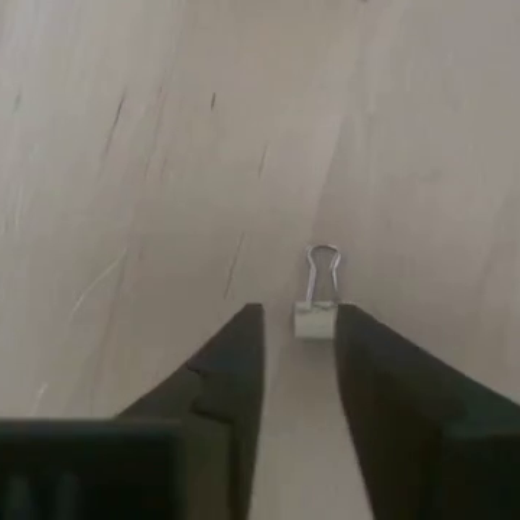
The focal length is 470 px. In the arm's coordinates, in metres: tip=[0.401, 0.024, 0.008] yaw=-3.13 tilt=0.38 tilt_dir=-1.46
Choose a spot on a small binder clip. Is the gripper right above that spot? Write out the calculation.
Small binder clip: pixel (315, 302)
Spot straight below the gripper: (296, 329)
Gap right in the image: about 0.005 m
Gap up in the image: about 0.007 m
Image right, in the arm's axes = (cos(yaw), sin(yaw)) = (cos(-3.13), sin(-3.13)) = (-1.000, -0.012)
Image up, in the arm's axes = (-sin(yaw), cos(yaw)) = (0.012, -1.000)
Move = gap right * image right + gap up * image up = 0.005 * (-1.000, -0.012) + 0.007 * (0.012, -1.000) = (-0.005, -0.007) m
Target = tip + move = (0.401, 0.024) + (-0.005, -0.007) = (0.396, 0.017) m
Length of the move = sqrt((-0.005)^2 + (-0.007)^2) = 0.009 m
Lined up (within 0.02 m)? 0.009 < 0.02, so yes
